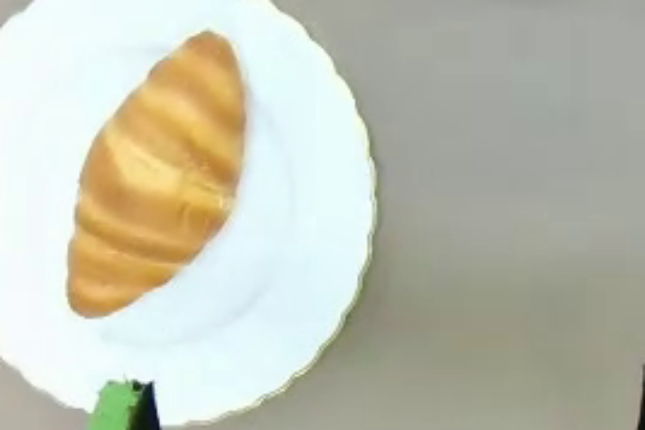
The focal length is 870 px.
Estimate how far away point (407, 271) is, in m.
0.411
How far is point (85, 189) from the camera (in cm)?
38.2
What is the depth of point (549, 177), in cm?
40.5
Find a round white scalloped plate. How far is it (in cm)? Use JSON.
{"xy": [254, 308], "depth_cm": 40.7}
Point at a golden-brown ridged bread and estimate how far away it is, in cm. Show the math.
Position in the image: (165, 163)
Opposite edges: (141, 292), (181, 47)
Size in pixels = √((181 − 141)² + (292 − 47)²) = 248 px
Real size ≈ 11.5 cm
Distance from the camera = focal length × real size / size in pixels = 870 × 11.5 / 248 = 40.3 cm
